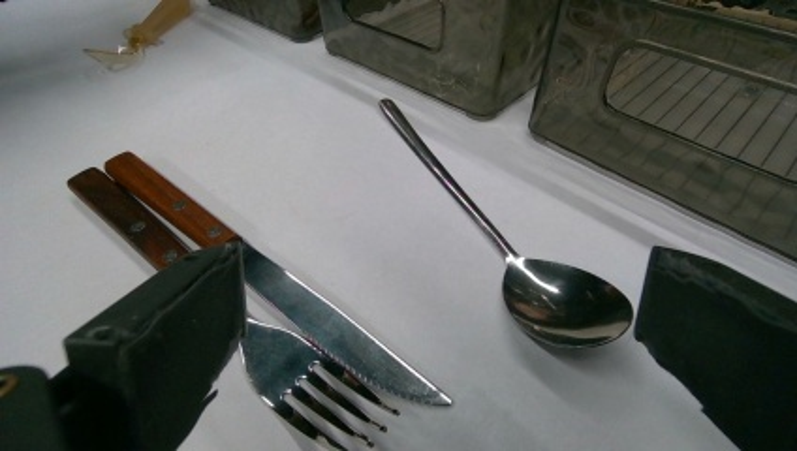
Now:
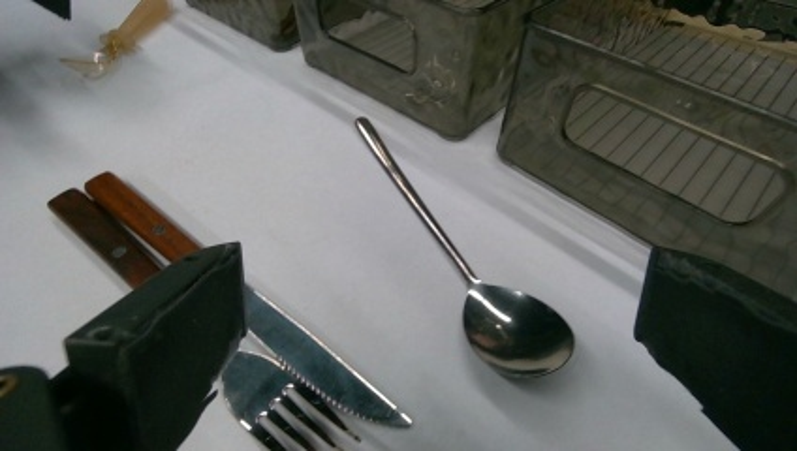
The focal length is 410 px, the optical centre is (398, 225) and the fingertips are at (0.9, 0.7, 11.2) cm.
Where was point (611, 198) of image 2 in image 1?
[658, 169]
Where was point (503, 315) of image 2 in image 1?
[549, 286]
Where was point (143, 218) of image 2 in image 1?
[163, 195]
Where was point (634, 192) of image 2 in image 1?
[685, 159]
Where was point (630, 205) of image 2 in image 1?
[679, 175]
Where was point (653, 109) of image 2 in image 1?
[712, 61]
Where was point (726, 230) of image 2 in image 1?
[793, 192]
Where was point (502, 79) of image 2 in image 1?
[533, 56]
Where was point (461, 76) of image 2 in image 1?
[492, 48]
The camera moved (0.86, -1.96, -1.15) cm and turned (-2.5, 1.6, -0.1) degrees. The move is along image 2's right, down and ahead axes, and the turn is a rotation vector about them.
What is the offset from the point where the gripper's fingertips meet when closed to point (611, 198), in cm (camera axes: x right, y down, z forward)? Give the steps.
Same point in image 1: (658, 169)
Lens distortion: small
With the camera's turn undone = (658, 169) rotated by (2.5, -1.6, 0.1) degrees = (644, 152)
Shift in y = 152 - 198 = -46 px
Pixels from centre = 152 - 225 = -73 px
Depth = (focal length * move down - pixels from centre * move ahead) / shift = (410 * (-1.96) - (-73) * (-1.15)) / (-46) = (-803.6 - 83.95) / (-46) = -887.55 / (-46) = 19.3 cm
Right of the camera = (x - centre x) * depth / focal length = (611 - 398) * 19.3 / 410 = 10.0 cm
Down from the camera = (y - centre y) * depth / focal length = (198 - 225) * 19.3 / 410 = -1.3 cm
Offset = (right, down, depth) - fingertips = (10.0, -1.3, 19.3) - (0.9, 0.7, 11.2) = (9.1, -2.0, 8.1) cm
Is that point where the fingertips would close? no
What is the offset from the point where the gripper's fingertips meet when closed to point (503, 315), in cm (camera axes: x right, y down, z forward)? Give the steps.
Same point in image 1: (549, 286)
Lens distortion: small
With the camera's turn undone = (549, 286) rotated by (2.5, -1.6, 0.1) degrees = (535, 268)
Shift in y = 268 - 315 = -47 px
Pixels from centre = 268 - 225 = 43 px
Depth = (focal length * move down - pixels from centre * move ahead) / shift = (410 * (-1.96) - 43 * (-1.15)) / (-47) = (-803.6 - (-49.45)) / (-47) = -754.15 / (-47) = 16.0 cm
Right of the camera = (x - centre x) * depth / focal length = (503 - 398) * 16.0 / 410 = 4.1 cm
Down from the camera = (y - centre y) * depth / focal length = (315 - 225) * 16.0 / 410 = 3.5 cm
Offset = (right, down, depth) - fingertips = (4.1, 3.5, 16.0) - (0.9, 0.7, 11.2) = (3.2, 2.8, 4.8) cm
Is that point where the fingertips would close? no
